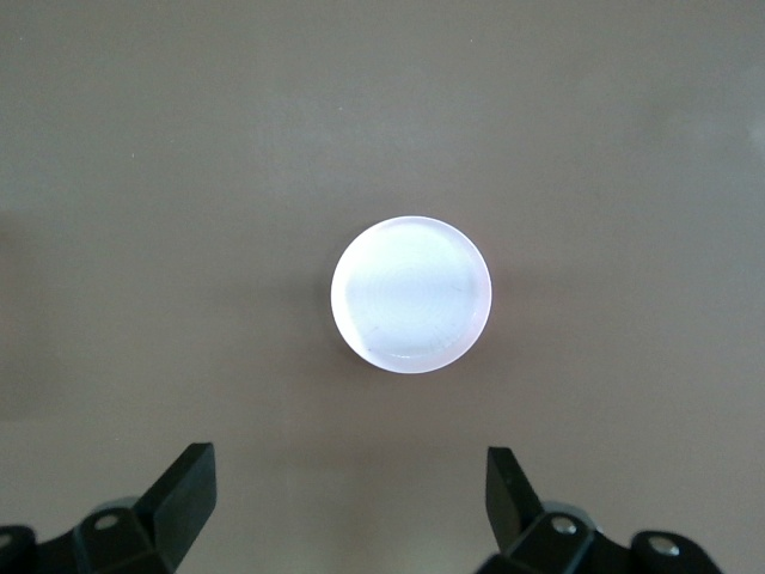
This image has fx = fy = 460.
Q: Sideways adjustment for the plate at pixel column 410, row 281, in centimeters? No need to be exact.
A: Best guess: 4 cm to the right.
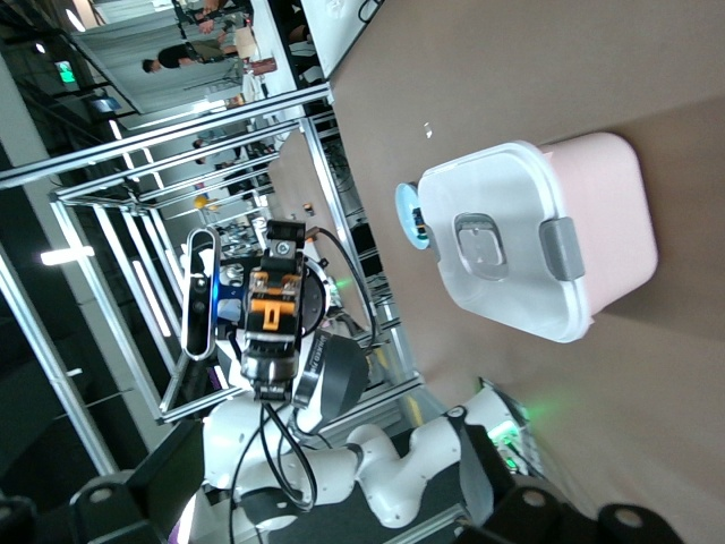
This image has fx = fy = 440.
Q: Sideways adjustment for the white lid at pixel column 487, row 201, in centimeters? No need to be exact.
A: Best guess: 17 cm to the right.
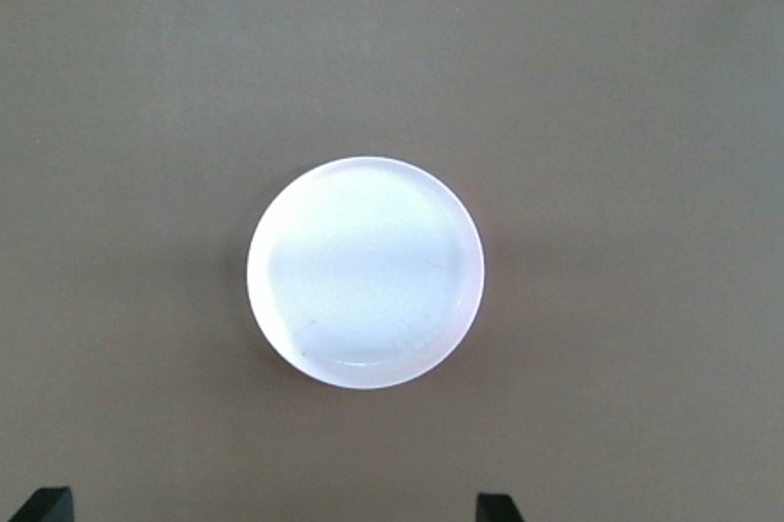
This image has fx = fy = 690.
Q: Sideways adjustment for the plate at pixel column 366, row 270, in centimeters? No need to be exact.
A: Best guess: 5 cm to the right.
